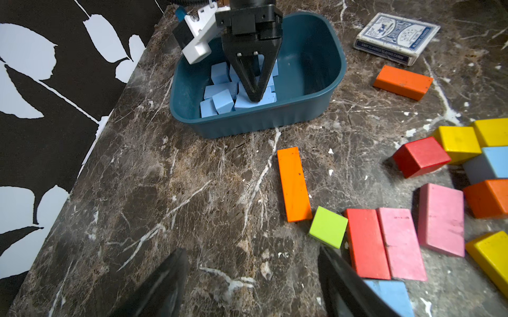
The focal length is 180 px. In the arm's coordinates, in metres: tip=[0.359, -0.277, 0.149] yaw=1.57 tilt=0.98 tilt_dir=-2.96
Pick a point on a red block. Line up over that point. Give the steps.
Red block: pixel (369, 261)
Going straight down, the gripper lands at: (279, 254)
Gap right in the image ≈ 0.088 m
Gap up in the image ≈ -0.006 m
Image right, in the arm's axes = (cos(yaw), sin(yaw)) = (cos(1.57), sin(1.57)) = (0.001, 1.000)
Image up, in the arm's axes = (-sin(yaw), cos(yaw)) = (-1.000, 0.001)
Move = gap right × image right + gap up × image up = 0.088 × (0.001, 1.000) + (-0.006) × (-1.000, 0.001) = (0.006, 0.088) m
Goal = tip + move = (0.359, -0.277) + (0.006, 0.088) = (0.365, -0.189) m
Distance to move = √(0.006² + 0.088²) = 0.088 m
Lined up to begin with (within 0.02 m)? 0.088 ≥ 0.02, so no
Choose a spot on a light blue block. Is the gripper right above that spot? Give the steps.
Light blue block: pixel (390, 291)
Going straight down, the gripper lands at: (279, 254)
Gap right in the image ≈ 0.099 m
Gap up in the image ≈ -0.028 m
Image right, in the arm's axes = (cos(yaw), sin(yaw)) = (cos(1.57), sin(1.57)) = (0.001, 1.000)
Image up, in the arm's axes = (-sin(yaw), cos(yaw)) = (-1.000, 0.001)
Move = gap right × image right + gap up × image up = 0.099 × (0.001, 1.000) + (-0.028) × (-1.000, 0.001) = (0.028, 0.099) m
Goal = tip + move = (0.359, -0.277) + (0.028, 0.099) = (0.387, -0.178) m
Distance to move = √(0.028² + 0.099²) = 0.103 m
Lined up (within 0.02 m)? 0.103 ≥ 0.02, so no
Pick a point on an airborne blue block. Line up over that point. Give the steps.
Airborne blue block: pixel (219, 76)
Going straight down, the gripper lands at: (279, 254)
Gap right in the image ≈ -0.079 m
Gap up in the image ≈ 0.263 m
Image right, in the arm's axes = (cos(yaw), sin(yaw)) = (cos(1.57), sin(1.57)) = (0.001, 1.000)
Image up, in the arm's axes = (-sin(yaw), cos(yaw)) = (-1.000, 0.001)
Move = gap right × image right + gap up × image up = -0.079 × (0.001, 1.000) + 0.263 × (-1.000, 0.001) = (-0.263, -0.079) m
Goal = tip + move = (0.359, -0.277) + (-0.263, -0.079) = (0.096, -0.356) m
Distance to move = √((-0.263)² + (-0.079)²) = 0.275 m
Lined up to begin with (within 0.02 m)? 0.275 ≥ 0.02, so no
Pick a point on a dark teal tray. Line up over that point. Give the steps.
Dark teal tray: pixel (311, 58)
Going straight down, the gripper lands at: (279, 254)
Gap right in the image ≈ 0.080 m
Gap up in the image ≈ 0.282 m
Image right, in the arm's axes = (cos(yaw), sin(yaw)) = (cos(1.57), sin(1.57)) = (0.001, 1.000)
Image up, in the arm's axes = (-sin(yaw), cos(yaw)) = (-1.000, 0.001)
Move = gap right × image right + gap up × image up = 0.080 × (0.001, 1.000) + 0.282 × (-1.000, 0.001) = (-0.282, 0.080) m
Goal = tip + move = (0.359, -0.277) + (-0.282, 0.080) = (0.077, -0.197) m
Distance to move = √((-0.282)² + 0.080²) = 0.293 m
Lined up to begin with (within 0.02 m)? 0.293 ≥ 0.02, so no
